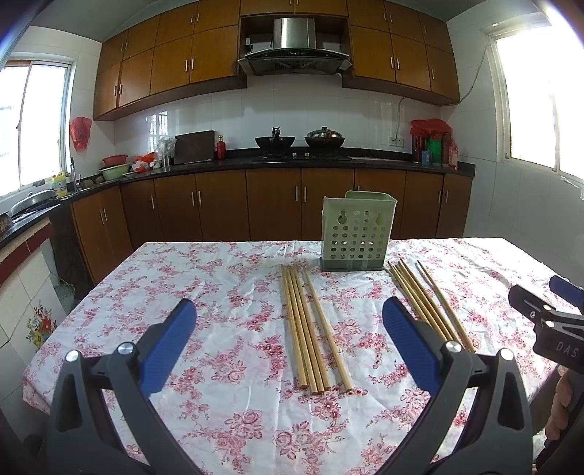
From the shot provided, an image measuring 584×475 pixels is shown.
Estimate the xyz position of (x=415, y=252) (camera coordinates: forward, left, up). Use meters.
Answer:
(0.488, -0.305, -0.035)

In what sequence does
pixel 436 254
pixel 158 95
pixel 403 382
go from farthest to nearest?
1. pixel 158 95
2. pixel 436 254
3. pixel 403 382

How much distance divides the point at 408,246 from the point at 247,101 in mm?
1929

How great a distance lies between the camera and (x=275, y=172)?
1477 millimetres

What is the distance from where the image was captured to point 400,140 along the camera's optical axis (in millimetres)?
1894

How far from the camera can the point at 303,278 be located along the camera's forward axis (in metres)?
0.405

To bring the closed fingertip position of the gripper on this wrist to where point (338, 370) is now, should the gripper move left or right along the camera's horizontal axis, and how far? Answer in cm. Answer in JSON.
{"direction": "right", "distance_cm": 5.4}

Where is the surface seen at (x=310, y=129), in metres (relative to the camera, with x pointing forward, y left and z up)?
(1.879, -0.183, 0.996)

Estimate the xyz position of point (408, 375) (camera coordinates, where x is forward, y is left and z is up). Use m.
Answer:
(0.196, -0.135, -0.157)

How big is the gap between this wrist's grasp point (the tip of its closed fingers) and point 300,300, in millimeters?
216

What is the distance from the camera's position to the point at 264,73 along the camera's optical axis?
5.363 feet

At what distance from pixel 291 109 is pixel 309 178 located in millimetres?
833

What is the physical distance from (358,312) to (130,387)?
0.312 meters

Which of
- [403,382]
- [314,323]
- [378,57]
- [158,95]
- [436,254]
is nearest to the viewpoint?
[403,382]

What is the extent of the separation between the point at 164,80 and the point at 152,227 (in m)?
1.277

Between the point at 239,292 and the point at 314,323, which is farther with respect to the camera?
the point at 239,292

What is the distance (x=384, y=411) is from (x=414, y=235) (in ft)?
5.842

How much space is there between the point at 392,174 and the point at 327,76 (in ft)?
3.714

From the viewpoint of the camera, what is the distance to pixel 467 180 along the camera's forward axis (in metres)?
1.466

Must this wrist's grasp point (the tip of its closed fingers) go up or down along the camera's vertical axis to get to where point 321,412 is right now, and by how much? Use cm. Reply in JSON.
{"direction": "down", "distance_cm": 13.5}

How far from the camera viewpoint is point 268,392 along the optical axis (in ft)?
0.634

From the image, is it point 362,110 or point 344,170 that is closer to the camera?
point 344,170

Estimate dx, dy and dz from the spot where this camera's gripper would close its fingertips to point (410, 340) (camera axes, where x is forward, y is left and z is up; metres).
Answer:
(-0.050, -0.053, -0.010)

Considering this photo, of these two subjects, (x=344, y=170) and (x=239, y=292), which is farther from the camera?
(x=344, y=170)

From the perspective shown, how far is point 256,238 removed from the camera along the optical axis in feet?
5.442

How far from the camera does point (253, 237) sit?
1655mm

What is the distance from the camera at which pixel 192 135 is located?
182.2 cm
